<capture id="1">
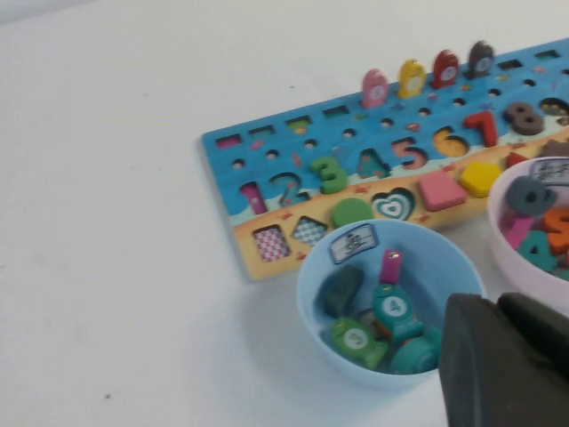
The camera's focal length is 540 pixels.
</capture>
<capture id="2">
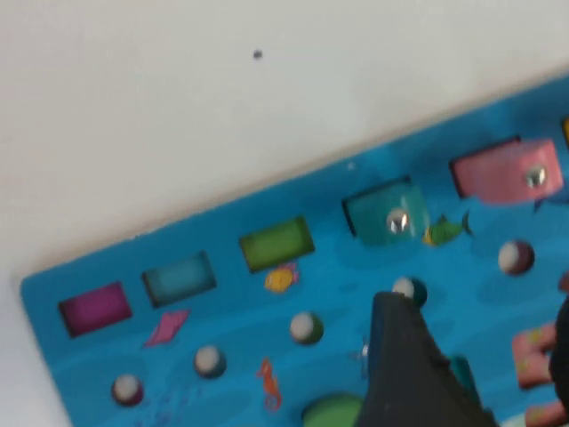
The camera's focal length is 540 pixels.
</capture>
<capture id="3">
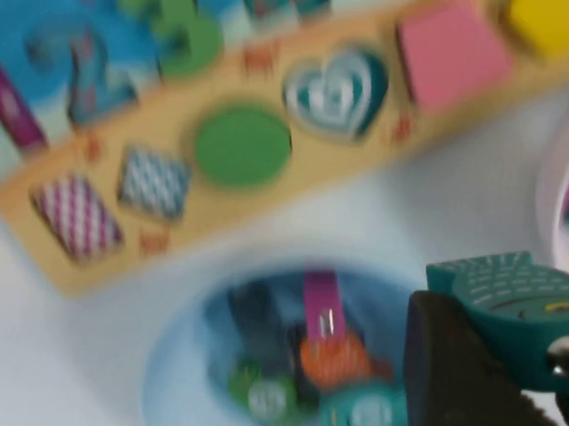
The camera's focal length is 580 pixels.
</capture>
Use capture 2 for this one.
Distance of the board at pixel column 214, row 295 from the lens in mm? 190 mm.
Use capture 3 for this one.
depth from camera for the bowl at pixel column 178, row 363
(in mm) 227 mm.
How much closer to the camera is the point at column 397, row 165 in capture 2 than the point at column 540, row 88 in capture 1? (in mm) 330 mm.
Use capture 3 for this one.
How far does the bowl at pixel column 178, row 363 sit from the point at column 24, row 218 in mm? 79 mm.
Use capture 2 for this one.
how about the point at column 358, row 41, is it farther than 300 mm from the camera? No.
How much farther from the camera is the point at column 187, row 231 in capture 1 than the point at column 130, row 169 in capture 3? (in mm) 235 mm.
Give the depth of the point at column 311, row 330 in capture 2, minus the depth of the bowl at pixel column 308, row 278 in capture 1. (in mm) -176 mm.
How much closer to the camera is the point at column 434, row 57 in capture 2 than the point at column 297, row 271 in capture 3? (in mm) 29 mm.
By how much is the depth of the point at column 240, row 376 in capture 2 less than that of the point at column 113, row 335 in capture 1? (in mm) 186 mm.
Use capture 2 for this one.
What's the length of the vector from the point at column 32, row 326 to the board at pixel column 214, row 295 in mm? 65 mm.
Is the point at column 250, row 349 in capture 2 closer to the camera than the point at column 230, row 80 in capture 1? Yes.
